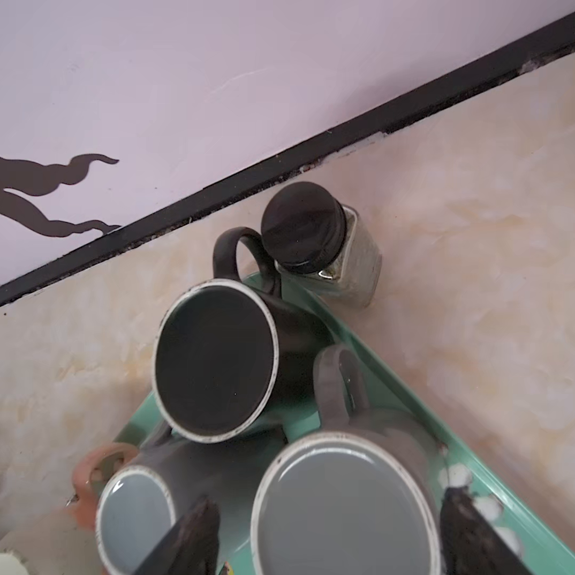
To stack the small grey mug at <131, 517> on top of the large grey mug at <345, 547>, which way across the picture must the small grey mug at <131, 517> be moved, left or right?
right
Of the spice jar at <314, 245> or the black mug at <217, 362>, which one would someone be wrong to call the one on the left in this photo?
the spice jar
If the picture were mirrored vertically, on which side of the black mug at <217, 362> would the large grey mug at <345, 547> show up, left or right?
right
Which of the black mug at <217, 362> or the large grey mug at <345, 547> has the larger y coordinate if y increases upward in the image?
the black mug
